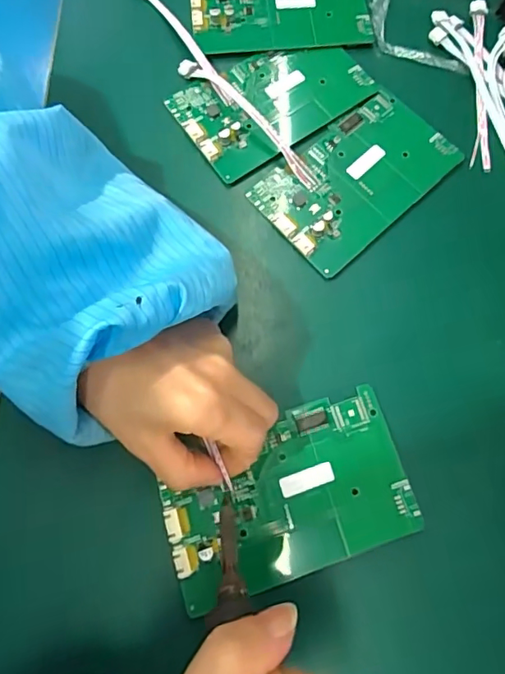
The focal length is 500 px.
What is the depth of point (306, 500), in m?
0.272
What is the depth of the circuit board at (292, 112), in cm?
35.4
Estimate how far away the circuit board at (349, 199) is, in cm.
33.9
